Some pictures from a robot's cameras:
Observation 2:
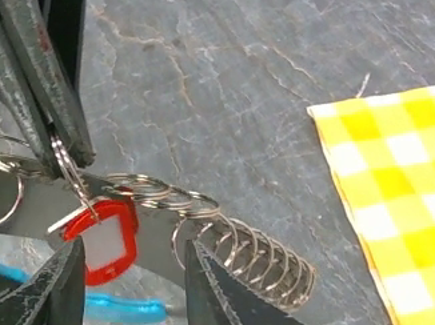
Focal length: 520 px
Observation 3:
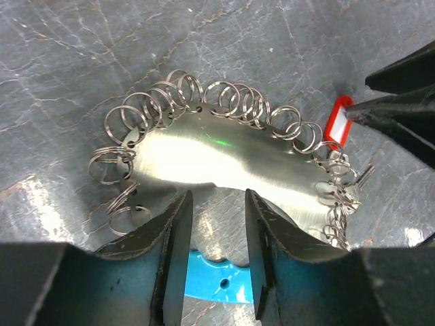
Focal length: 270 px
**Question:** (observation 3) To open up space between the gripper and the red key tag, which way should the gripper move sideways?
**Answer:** left

